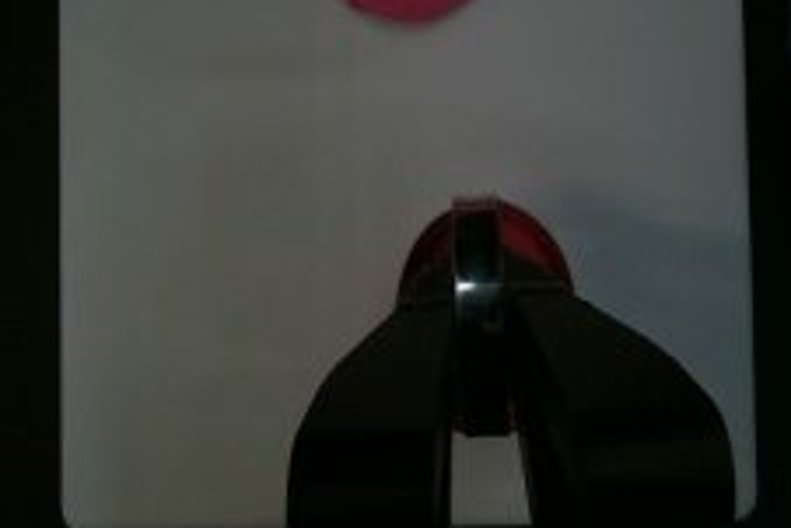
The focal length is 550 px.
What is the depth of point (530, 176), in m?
0.198
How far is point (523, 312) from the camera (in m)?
0.106
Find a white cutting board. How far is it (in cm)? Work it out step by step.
Location: (253, 159)
Edge pixels: (65, 150), (744, 145)
Size in the image = √((744 − 65)² + (150 − 145)²) = 679 px
Real size ≈ 25.0 cm
Depth = focal length × real size ÷ size in the image = 550 × 25.0 ÷ 679 = 20.3 cm
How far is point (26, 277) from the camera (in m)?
0.201
